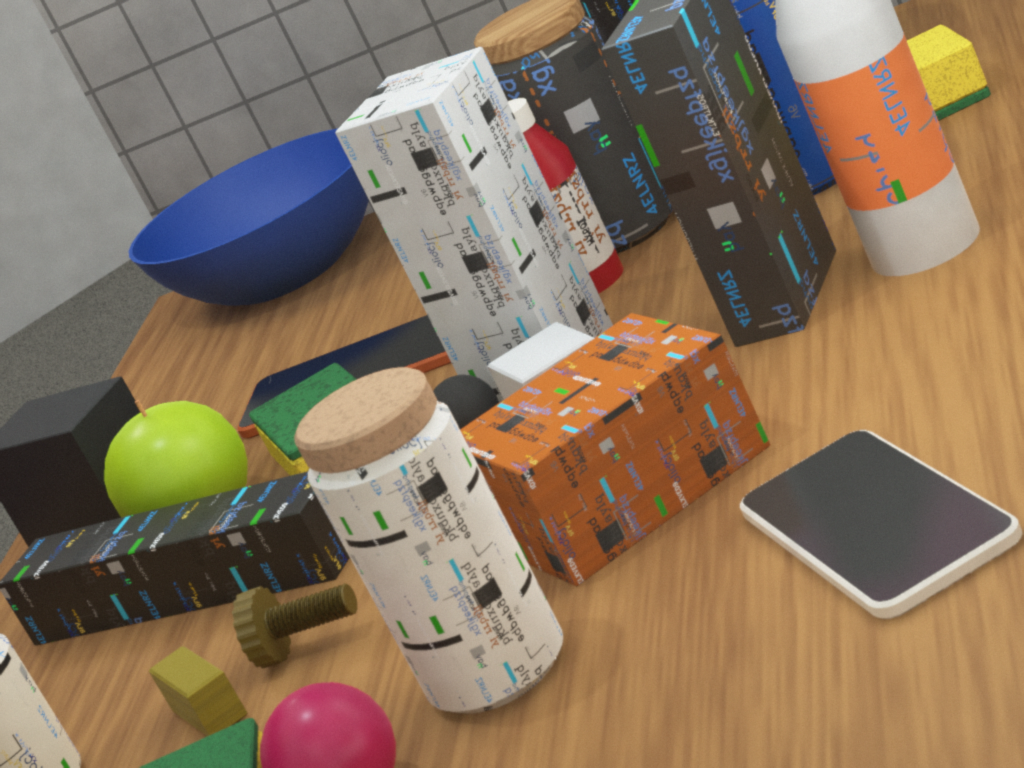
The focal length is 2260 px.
**In this photo, does the jar at column 579, row 110 lie less than 3000 millimeters from the point the shot was taken from?
a) No
b) Yes**
b) Yes

**How much distance lies between the box at column 614, row 442 and the bolt at column 279, row 622, point to point?
a) 806 millimeters
b) 497 millimeters
c) 189 millimeters
d) 307 millimeters**
c) 189 millimeters

**What's the camera depth reading for the box at column 614, row 442?
a) 2072 millimeters
b) 519 millimeters
c) 1037 millimeters
d) 4139 millimeters**
c) 1037 millimeters

**Not the pixel distance, the real one: how far is the spot at column 447, row 382 from the jar at column 579, row 110?
a) 224 millimeters
b) 404 millimeters**
a) 224 millimeters

**Can you tell how far the spot at column 447, row 382 is from the camera?
a) 801 millimeters
b) 1218 millimeters
c) 1854 millimeters**
b) 1218 millimeters

**Estimate how far the spot at column 324, row 555 lies from the spot at column 643, row 263 in the physical scene.
a) 514 millimeters
b) 315 millimeters
c) 118 millimeters
d) 193 millimeters**
b) 315 millimeters

**Where along the depth axis is the bolt at column 279, row 622, counting from the camera?
a) 2383 millimeters
b) 11380 millimeters
c) 1090 millimeters
d) 5207 millimeters**
c) 1090 millimeters

